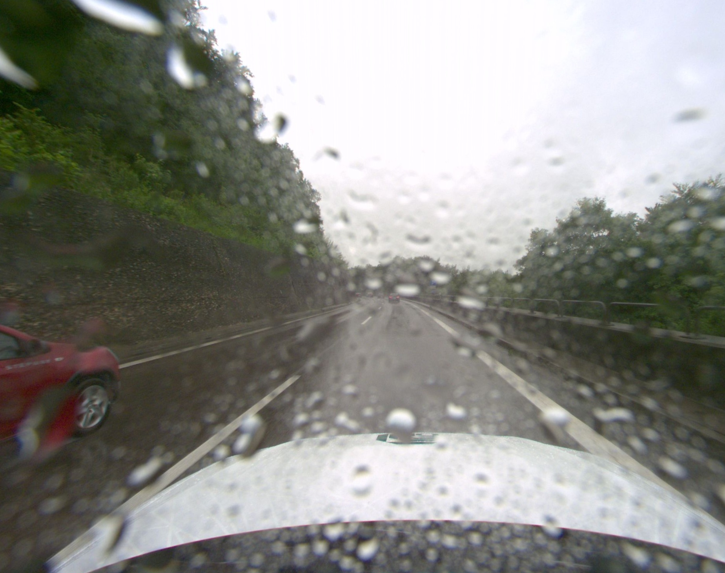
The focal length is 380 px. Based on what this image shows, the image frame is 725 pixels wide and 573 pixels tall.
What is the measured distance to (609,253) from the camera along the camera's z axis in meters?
27.3

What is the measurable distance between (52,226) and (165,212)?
694 cm

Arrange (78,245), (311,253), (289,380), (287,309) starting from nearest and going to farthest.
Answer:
(289,380) → (78,245) → (287,309) → (311,253)

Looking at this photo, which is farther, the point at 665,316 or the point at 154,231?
the point at 665,316

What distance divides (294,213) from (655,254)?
51975 millimetres

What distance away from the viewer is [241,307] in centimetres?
1880

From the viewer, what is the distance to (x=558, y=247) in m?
29.2

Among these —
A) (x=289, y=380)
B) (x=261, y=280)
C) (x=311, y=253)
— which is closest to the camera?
(x=289, y=380)

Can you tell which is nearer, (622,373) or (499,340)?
(622,373)

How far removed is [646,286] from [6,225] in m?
37.9

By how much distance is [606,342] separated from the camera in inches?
240

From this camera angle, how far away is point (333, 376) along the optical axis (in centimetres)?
705

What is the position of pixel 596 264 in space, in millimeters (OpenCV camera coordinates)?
(19029, -1779, 29098)

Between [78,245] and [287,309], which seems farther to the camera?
[287,309]

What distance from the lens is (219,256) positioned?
59.1ft

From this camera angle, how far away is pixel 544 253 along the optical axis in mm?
30352

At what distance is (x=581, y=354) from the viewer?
22.7 feet

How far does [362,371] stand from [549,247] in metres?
27.3

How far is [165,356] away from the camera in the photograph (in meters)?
10.1

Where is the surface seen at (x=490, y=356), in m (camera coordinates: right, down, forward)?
(2.96, 1.59, 8.44)

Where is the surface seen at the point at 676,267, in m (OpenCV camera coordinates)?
(23.04, -1.34, 25.64)

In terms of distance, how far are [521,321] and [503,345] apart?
1.46 meters

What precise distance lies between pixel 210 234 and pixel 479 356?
14.0 metres
